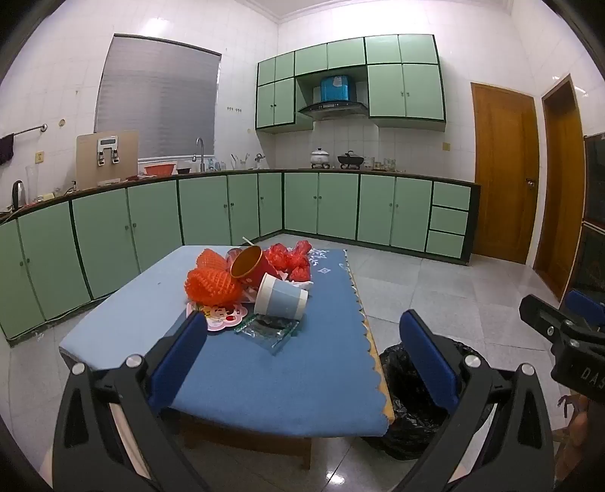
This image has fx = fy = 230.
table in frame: yes
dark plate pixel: can't see any dark plate
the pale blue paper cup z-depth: 0.4 m
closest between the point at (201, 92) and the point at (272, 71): the point at (201, 92)
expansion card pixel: not in the image
